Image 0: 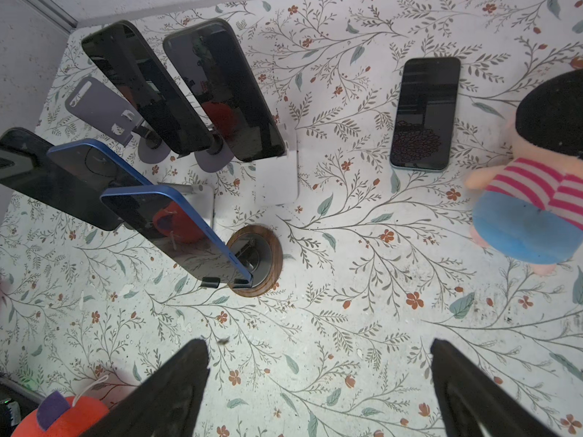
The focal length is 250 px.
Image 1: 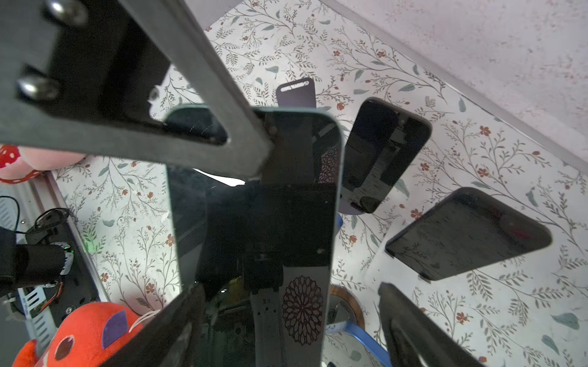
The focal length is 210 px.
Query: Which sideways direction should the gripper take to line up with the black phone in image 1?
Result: right
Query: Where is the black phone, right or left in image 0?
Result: left
